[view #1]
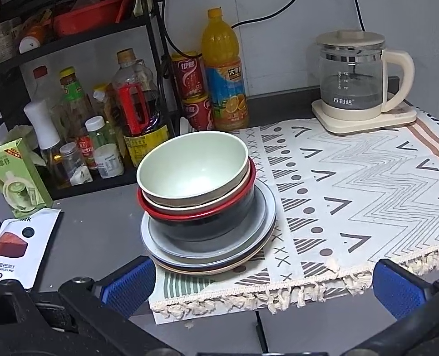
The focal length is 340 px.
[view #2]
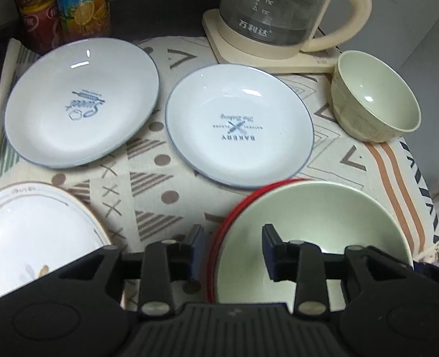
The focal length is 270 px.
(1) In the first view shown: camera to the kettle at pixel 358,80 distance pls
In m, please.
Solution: 0.636
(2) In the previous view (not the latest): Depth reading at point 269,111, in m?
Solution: 0.823
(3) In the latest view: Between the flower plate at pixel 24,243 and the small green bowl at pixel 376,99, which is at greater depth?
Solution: small green bowl
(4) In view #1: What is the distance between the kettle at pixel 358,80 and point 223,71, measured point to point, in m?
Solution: 0.288
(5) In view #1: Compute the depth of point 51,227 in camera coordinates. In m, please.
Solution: 0.594
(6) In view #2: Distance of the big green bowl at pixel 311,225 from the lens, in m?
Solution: 0.203
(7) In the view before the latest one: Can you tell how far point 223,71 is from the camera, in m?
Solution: 0.709
